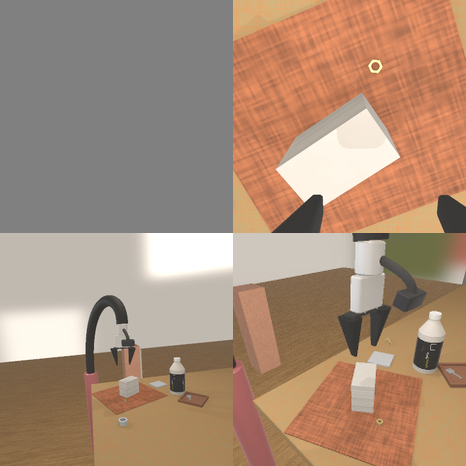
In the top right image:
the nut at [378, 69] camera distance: 0.25 m
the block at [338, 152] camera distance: 0.20 m
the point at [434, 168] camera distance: 0.28 m
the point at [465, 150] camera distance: 0.28 m
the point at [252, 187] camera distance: 0.29 m
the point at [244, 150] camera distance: 0.28 m
